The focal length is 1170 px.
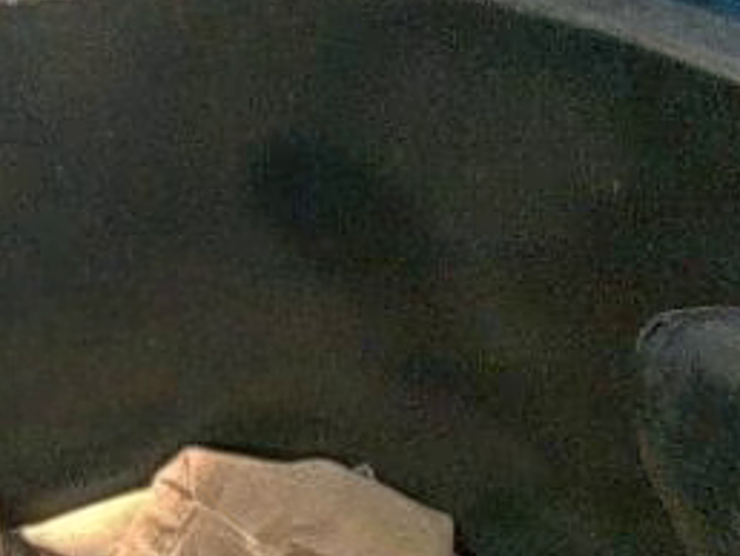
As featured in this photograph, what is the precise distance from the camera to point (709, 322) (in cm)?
10.2

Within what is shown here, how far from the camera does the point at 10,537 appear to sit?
29.5 cm

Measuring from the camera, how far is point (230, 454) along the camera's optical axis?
0.290 m

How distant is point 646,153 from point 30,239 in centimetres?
13.0

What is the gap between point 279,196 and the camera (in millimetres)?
234

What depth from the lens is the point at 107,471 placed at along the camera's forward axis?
11.61 inches

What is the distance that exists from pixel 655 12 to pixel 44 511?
200mm

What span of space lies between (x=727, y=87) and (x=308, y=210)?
88 mm

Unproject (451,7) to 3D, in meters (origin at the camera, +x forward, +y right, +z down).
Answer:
(0.192, 0.013, -0.044)

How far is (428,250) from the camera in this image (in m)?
0.231

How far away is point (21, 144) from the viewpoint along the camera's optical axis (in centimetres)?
23.1

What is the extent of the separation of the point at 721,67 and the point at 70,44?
11.3 centimetres

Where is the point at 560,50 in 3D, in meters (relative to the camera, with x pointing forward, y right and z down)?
(0.189, 0.029, -0.036)

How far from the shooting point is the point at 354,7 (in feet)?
0.650

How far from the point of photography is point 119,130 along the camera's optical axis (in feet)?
0.745

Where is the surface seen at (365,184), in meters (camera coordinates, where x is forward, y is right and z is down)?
(0.225, -0.001, -0.018)
